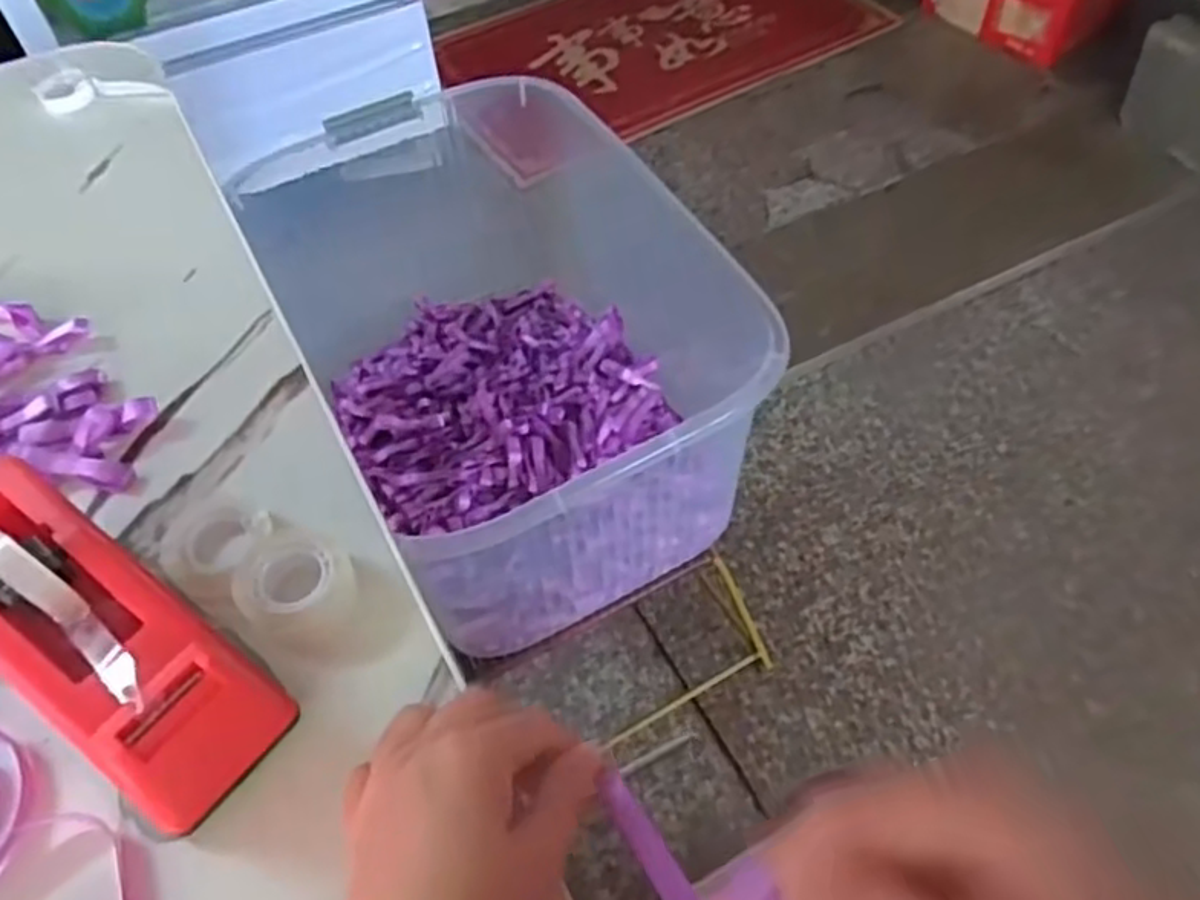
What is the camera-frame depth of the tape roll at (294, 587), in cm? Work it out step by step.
Edge pixels: (231, 587), (359, 587)
Actual size parallel to the image plane ≈ 5.4 cm
Apparent size = 359 - 231 = 128 px
Focal length ≈ 910 px
Distance from the camera = focal length * actual size / apparent size = 910 * 5.4 / 128 = 38.4 cm
